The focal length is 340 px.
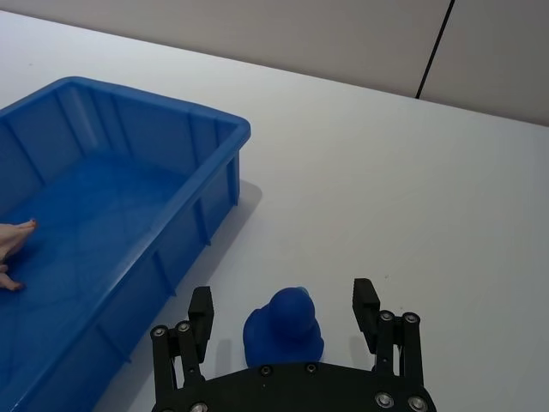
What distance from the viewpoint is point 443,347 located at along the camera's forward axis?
209 millimetres

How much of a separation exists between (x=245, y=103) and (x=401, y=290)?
27.9cm

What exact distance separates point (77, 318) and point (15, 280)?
0.425 feet

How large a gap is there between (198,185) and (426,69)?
35.7 cm

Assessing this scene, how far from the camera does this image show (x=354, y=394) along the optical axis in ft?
0.334

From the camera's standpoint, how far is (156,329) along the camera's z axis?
148mm

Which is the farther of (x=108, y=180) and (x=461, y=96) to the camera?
(x=461, y=96)

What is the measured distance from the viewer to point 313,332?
18.2cm

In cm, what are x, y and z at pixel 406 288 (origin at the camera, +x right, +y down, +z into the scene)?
(9.4, 5.8, 23.8)

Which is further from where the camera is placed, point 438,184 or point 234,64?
point 234,64

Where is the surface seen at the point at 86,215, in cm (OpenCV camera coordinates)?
(-15.0, 0.8, 27.0)

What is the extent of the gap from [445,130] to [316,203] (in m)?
0.203

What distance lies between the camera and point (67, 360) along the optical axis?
0.434 feet

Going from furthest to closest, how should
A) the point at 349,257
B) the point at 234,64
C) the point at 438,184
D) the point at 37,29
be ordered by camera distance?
the point at 37,29
the point at 234,64
the point at 438,184
the point at 349,257

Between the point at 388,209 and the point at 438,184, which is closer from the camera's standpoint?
the point at 388,209

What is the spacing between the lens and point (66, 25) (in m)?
0.561

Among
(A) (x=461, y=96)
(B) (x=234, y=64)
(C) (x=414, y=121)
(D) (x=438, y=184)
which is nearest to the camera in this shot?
(D) (x=438, y=184)

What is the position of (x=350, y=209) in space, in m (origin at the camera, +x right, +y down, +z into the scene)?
(0.067, 0.003, 0.291)

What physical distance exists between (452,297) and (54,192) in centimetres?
32.3

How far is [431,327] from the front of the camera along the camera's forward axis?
0.218 meters

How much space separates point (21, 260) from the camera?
0.239 m

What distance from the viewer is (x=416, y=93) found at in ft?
1.448

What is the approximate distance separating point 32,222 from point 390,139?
33.7 cm
